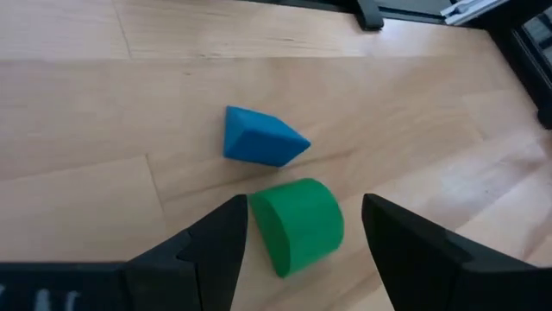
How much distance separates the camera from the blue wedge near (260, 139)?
I'd estimate 0.113 m.

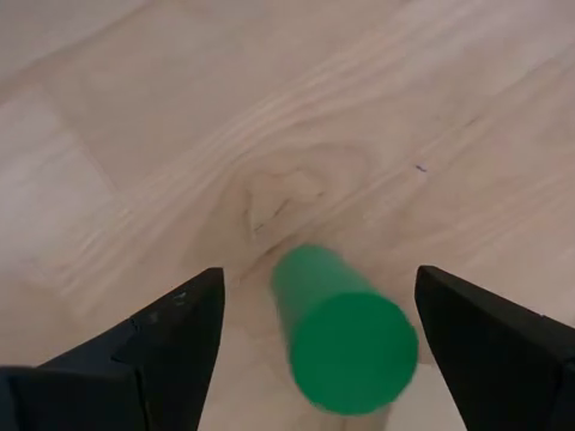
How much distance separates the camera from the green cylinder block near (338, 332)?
I'd estimate 0.091 m.

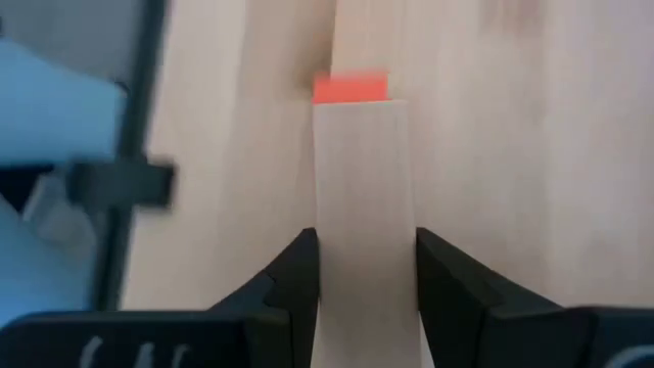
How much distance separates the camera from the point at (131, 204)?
I'd estimate 0.160 m.

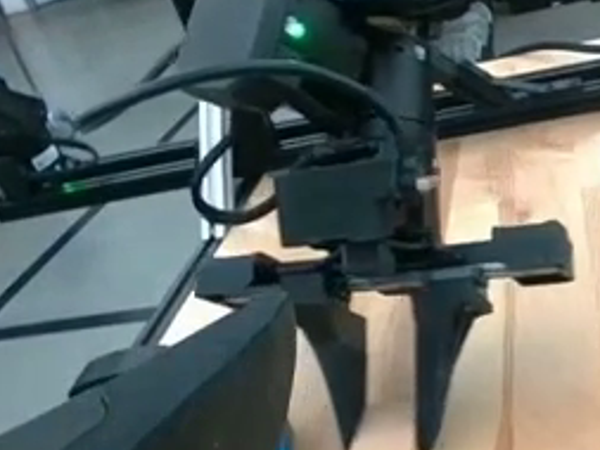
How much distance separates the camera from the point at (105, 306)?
I'd estimate 2.318 m.

